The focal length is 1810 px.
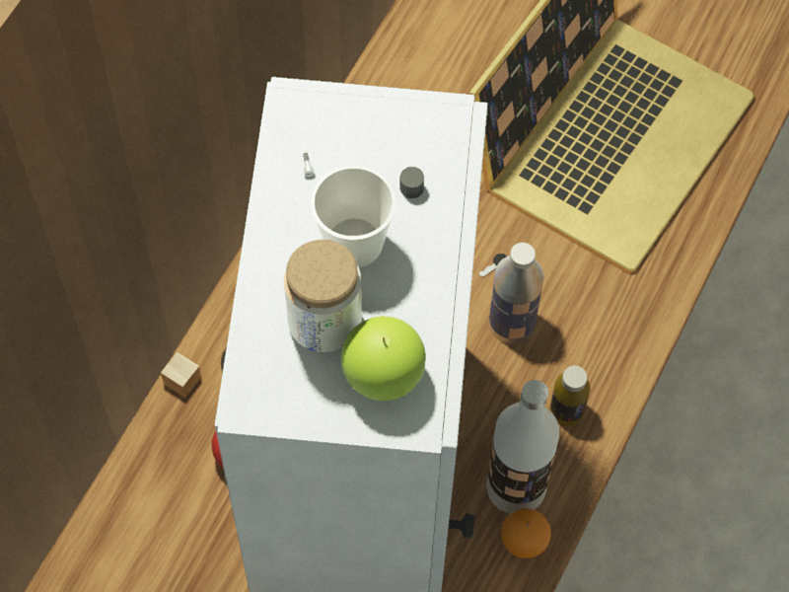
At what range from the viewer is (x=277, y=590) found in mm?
2134

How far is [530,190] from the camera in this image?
8.174ft

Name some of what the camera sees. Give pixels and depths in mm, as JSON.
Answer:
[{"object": "laptop", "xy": [600, 126], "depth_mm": 2539}, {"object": "cube", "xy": [180, 374], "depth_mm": 2337}]

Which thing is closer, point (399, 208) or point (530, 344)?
point (399, 208)

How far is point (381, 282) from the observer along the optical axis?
1.777m

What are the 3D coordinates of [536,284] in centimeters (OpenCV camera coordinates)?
(17.8, -1.4, 227.4)

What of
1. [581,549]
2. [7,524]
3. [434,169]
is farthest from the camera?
[581,549]

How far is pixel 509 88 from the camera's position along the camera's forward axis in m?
2.400

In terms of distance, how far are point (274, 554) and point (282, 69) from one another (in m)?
1.326

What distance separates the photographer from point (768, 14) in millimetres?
2642

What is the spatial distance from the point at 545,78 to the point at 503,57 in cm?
16.0

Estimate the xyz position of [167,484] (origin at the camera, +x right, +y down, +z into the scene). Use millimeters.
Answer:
(-289, 240, 2307)

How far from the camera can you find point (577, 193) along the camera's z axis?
248.9cm

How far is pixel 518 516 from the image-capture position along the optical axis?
2.237 m

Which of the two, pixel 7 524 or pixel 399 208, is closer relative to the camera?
pixel 399 208

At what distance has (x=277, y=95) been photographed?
6.144ft

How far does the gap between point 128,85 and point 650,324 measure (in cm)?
79.9

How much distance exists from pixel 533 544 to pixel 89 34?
2.846ft
